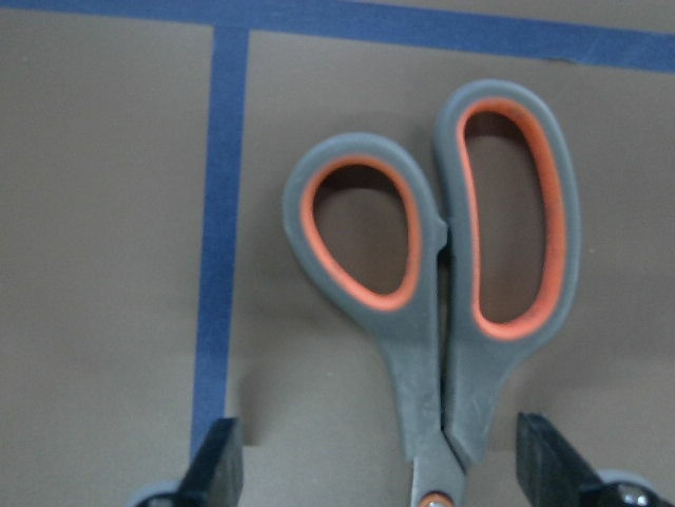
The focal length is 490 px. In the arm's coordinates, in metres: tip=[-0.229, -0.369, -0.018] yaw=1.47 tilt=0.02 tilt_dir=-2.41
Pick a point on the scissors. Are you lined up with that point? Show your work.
Scissors: at (446, 395)
Going straight down, the gripper lands at: (376, 431)
Error right in the picture ~ 0.019 m
Error up in the picture ~ 0.018 m
Picture right, in the arm's axes = (cos(yaw), sin(yaw)) = (cos(1.47), sin(1.47)) = (0.101, 0.995)
Picture up, in the arm's axes = (-sin(yaw), cos(yaw)) = (-0.995, 0.101)
Move = error right * picture right + error up * picture up = 0.019 * (0.101, 0.995) + 0.018 * (-0.995, 0.101) = (-0.016, 0.021) m
Goal = tip + move = (-0.229, -0.369) + (-0.016, 0.021) = (-0.245, -0.348) m
Length of the move = sqrt((-0.016)**2 + 0.021**2) = 0.026 m
Lined up (within 0.02 m)? 0.026 >= 0.02, so no
